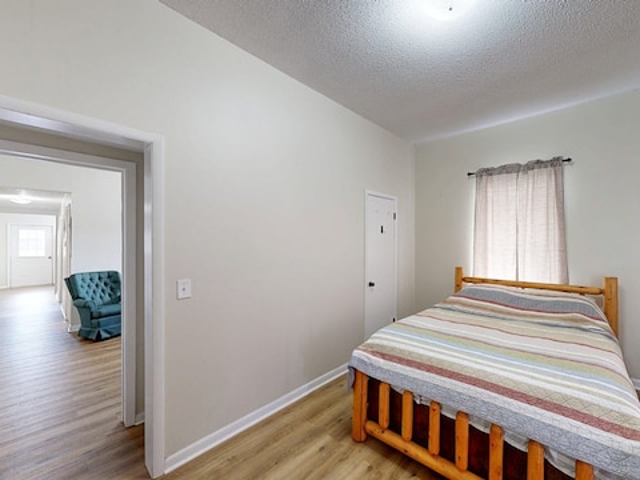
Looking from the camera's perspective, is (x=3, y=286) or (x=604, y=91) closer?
(x=604, y=91)

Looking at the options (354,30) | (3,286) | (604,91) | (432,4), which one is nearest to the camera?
(432,4)

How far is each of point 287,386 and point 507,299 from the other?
7.22 feet

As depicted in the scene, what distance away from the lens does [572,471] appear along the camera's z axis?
114 cm

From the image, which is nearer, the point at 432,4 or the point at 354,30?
the point at 432,4

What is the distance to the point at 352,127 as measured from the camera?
3162mm

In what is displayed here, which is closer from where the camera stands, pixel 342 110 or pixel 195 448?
pixel 195 448

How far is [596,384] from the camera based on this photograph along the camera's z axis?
4.04ft

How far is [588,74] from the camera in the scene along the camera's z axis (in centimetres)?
212

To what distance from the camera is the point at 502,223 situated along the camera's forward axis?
308 cm

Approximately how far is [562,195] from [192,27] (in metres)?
3.49

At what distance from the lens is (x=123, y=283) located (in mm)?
2466

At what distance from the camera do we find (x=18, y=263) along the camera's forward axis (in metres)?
10.2

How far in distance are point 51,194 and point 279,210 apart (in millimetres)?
5200

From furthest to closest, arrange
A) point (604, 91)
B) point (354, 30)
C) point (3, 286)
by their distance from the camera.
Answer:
point (3, 286)
point (604, 91)
point (354, 30)

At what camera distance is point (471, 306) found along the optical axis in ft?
8.68

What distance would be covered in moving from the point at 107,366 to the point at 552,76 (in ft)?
17.4

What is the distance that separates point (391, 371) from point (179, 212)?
5.39 feet

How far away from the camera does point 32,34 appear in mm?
1509

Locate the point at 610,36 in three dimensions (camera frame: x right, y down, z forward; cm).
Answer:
(195, -137, 170)

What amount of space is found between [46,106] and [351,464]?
8.22ft

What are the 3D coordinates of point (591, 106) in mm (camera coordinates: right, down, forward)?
(2692, -1326, 2534)

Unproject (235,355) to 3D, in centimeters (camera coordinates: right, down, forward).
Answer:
(-58, 84, 222)
